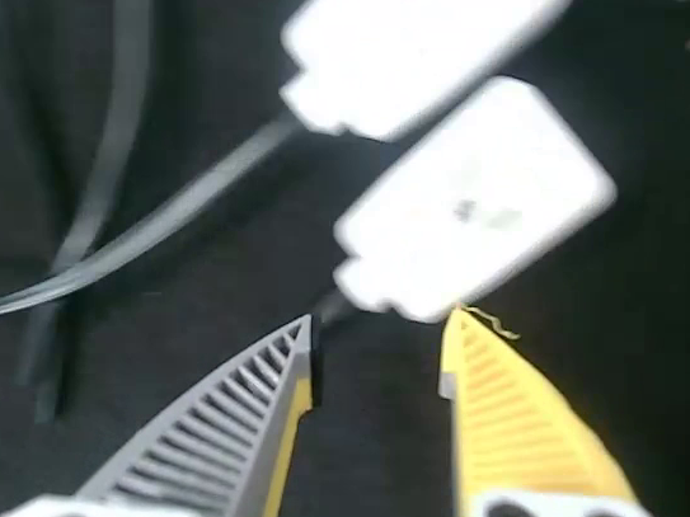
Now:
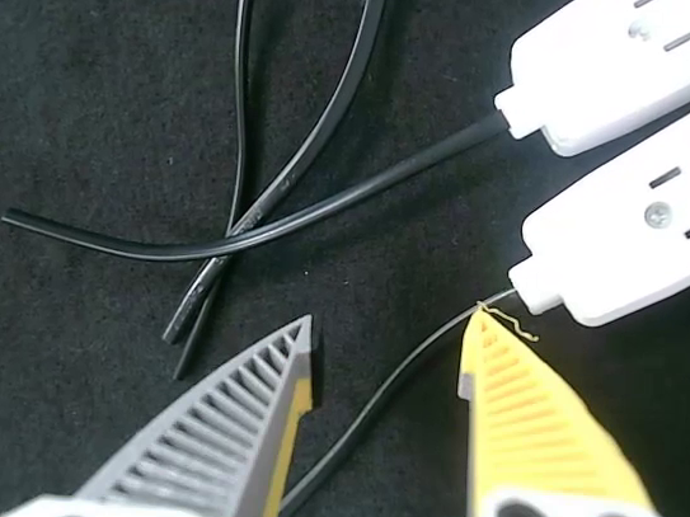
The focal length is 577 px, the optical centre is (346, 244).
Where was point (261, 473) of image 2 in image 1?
on the gripper
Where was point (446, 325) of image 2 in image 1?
hidden
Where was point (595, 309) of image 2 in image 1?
[421, 305]
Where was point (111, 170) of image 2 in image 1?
out of view
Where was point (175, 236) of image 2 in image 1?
[5, 275]
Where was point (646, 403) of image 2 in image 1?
hidden
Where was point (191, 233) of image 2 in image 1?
[21, 268]
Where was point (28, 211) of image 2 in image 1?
out of view
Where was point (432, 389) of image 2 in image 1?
hidden
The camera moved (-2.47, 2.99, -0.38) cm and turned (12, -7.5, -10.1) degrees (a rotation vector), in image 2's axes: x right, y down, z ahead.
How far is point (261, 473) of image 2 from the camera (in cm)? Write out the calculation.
Same point in image 1: it moves with the camera, so can't triangulate
Depth by eye ≈ 8.9 cm
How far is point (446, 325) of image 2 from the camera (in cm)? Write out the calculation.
Same point in image 1: hidden, so can't triangulate
Depth by eye ≈ 14.5 cm
